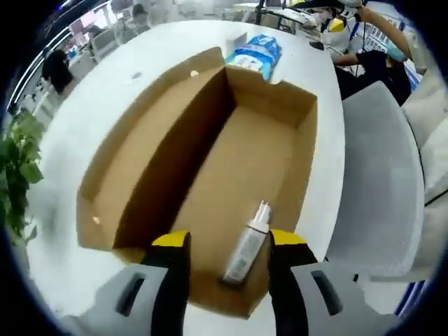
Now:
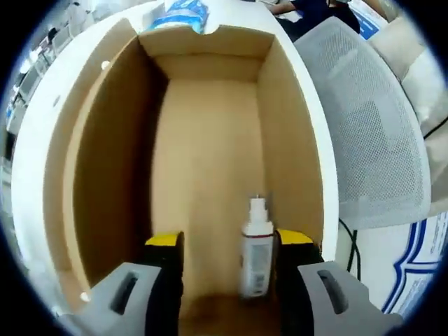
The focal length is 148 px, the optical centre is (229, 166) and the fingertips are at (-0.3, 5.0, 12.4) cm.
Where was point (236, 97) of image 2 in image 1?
[279, 136]
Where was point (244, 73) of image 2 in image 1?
[290, 120]
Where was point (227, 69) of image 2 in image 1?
[279, 113]
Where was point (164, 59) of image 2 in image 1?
[238, 90]
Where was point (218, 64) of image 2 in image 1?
[274, 107]
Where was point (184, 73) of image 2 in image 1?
[249, 104]
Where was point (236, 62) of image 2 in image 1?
[286, 109]
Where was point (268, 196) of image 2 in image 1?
[274, 209]
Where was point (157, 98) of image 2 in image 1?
[224, 115]
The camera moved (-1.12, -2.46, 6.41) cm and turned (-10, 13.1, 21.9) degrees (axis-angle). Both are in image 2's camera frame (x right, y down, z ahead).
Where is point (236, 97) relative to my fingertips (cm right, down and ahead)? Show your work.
Match in image 1: (279, 136)
Lens distortion: too large to triangulate
Depth ≈ 18.0 cm
Right of the camera ≈ 1.0 cm
Down from the camera ≈ -9.1 cm
Offset = (right, down, depth) - fingertips = (1.0, -9.1, 18.0) - (-0.3, 5.0, 12.4) = (1.3, -14.1, 5.6) cm
Is that point where the fingertips would close? no
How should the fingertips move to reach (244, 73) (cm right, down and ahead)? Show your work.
Match in image 1: (290, 120)
Lens distortion: too large to triangulate
Depth ≈ 17.1 cm
Right of the camera ≈ 2.0 cm
Down from the camera ≈ -12.5 cm
Offset = (right, down, depth) - fingertips = (2.0, -12.5, 17.1) - (-0.3, 5.0, 12.4) = (2.3, -17.5, 4.7) cm
Is that point where the fingertips would close? no
